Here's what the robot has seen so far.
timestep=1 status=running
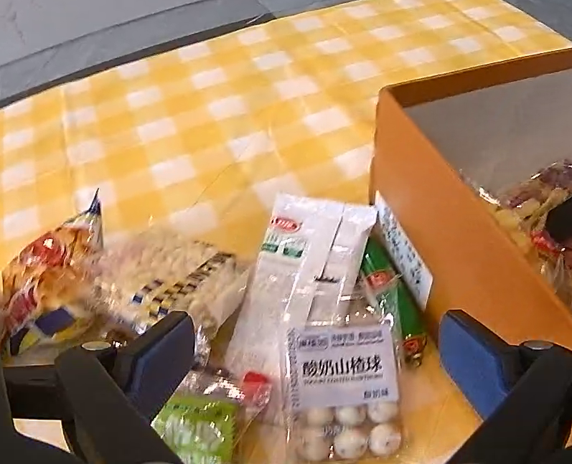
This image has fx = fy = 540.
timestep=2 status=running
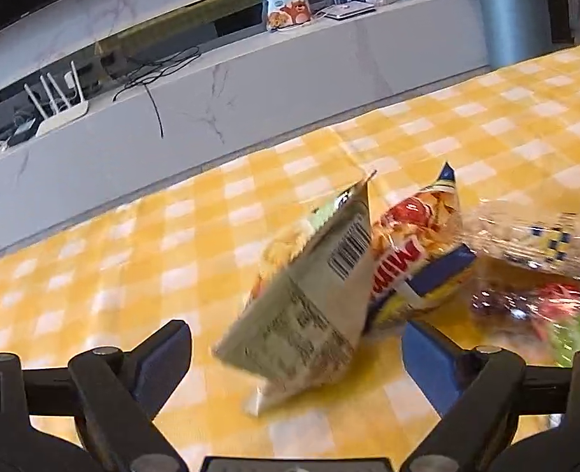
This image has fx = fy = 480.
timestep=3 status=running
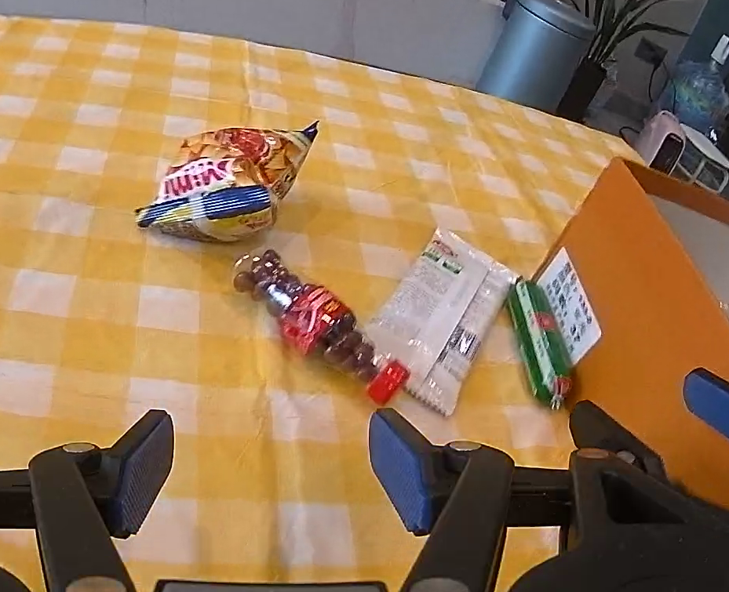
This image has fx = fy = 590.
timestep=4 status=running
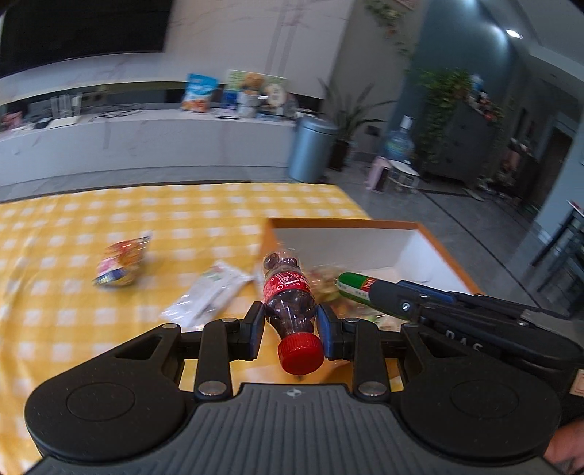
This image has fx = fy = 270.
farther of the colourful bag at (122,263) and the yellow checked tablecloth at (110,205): the yellow checked tablecloth
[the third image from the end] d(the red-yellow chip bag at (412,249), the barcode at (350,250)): 0.041 m
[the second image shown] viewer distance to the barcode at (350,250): 0.202 m
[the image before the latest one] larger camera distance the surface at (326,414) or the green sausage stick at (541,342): the green sausage stick at (541,342)
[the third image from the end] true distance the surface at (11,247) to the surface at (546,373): 1.807 m
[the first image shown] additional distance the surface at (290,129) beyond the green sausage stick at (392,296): 0.143 m
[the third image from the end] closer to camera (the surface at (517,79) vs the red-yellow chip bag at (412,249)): the red-yellow chip bag at (412,249)
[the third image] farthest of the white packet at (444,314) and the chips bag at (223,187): the white packet
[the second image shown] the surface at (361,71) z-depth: 1.502 m
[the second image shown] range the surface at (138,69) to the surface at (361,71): 0.801 m
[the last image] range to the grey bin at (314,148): 1.546 m
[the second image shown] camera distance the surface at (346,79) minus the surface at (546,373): 1.421 m
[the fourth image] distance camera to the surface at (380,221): 0.416 m
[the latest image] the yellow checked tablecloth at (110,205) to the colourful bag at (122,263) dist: 0.236 m
